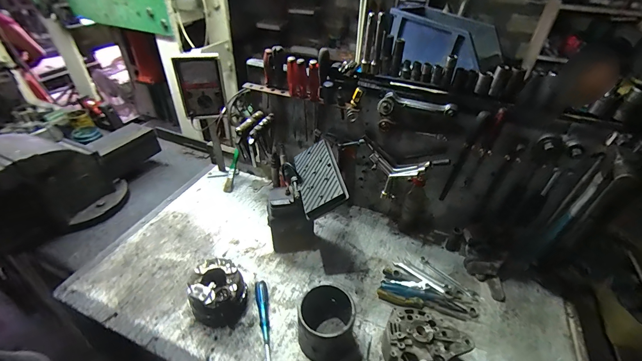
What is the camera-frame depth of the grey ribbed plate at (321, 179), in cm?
72.4
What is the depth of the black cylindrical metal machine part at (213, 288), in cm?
68.0
